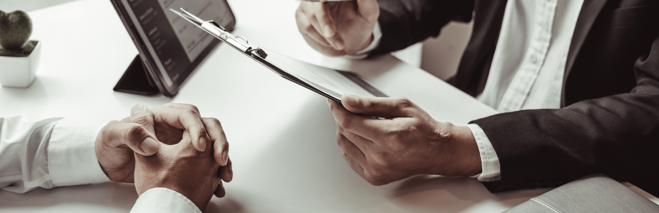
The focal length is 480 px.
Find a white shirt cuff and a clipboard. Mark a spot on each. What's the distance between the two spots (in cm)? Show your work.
White shirt cuff: pixel (74, 153), depth ≈ 62.1 cm
Clipboard: pixel (278, 65), depth ≈ 56.5 cm
Offset in the image plane ≈ 29.4 cm
Depth offset = 62.1 - 56.5 = 5.6 cm
Total distance = √(offset in the image plane² + depth offset²) = √(29.4² + 5.6²) = 29.9 cm
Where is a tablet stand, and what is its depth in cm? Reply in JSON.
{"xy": [137, 80], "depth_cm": 79.3}
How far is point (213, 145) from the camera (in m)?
0.60
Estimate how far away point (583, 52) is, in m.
0.80
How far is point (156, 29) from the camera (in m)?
0.76
